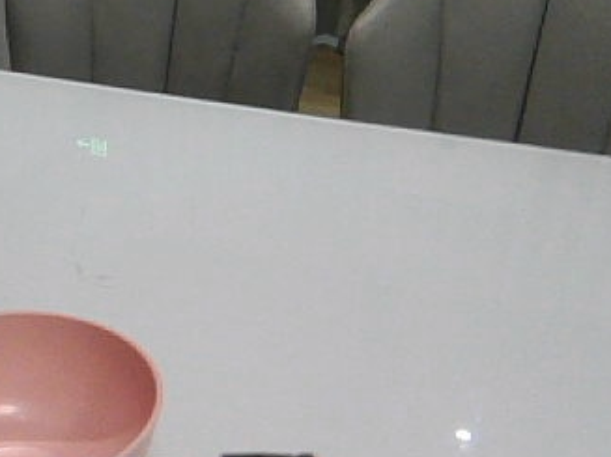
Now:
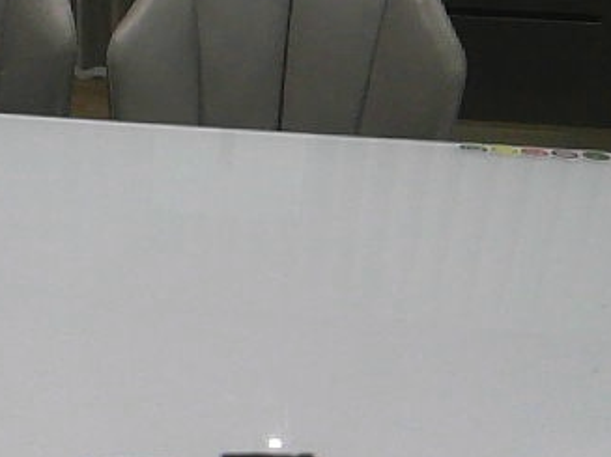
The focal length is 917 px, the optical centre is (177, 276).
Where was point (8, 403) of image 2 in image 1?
[239, 417]
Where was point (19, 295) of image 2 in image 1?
[252, 304]
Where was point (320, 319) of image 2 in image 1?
[557, 367]
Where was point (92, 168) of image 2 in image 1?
[326, 173]
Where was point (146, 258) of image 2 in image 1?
[377, 277]
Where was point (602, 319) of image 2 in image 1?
out of view
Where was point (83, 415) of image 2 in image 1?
[309, 439]
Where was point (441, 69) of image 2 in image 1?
out of view
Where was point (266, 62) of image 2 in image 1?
[513, 59]
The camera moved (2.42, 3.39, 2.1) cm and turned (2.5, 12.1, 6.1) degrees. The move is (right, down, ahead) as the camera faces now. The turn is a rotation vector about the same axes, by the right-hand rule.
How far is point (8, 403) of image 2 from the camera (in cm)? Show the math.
In image 1: (239, 417)
Lens distortion: small
Corrected for the turn = (239, 417) rotated by (-2.5, -12.1, -6.1) degrees = (62, 462)
Parallax in y = 462 - 403 = 59 px
Pixels from centre = 462 - 276 = 186 px
Depth = (focal length * move down - pixels from centre * move ahead) / parallax = (917 * 3.39 - 186 * 2.1) / 59 = (3108.63 - 390.6) / 59 = 2718.03 / 59 = 46.1 cm
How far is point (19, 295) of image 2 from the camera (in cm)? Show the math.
In image 1: (252, 304)
Lens distortion: small
Corrected for the turn = (252, 304) rotated by (-2.5, -12.1, -6.1) degrees = (63, 347)
Parallax in y = 347 - 295 = 52 px
Pixels from centre = 347 - 276 = 71 px
Depth = (focal length * move down - pixels from centre * move ahead) / parallax = (917 * 3.39 - 71 * 2.1) / 52 = (3108.63 - 149.1) / 52 = 2959.53 / 52 = 56.9 cm
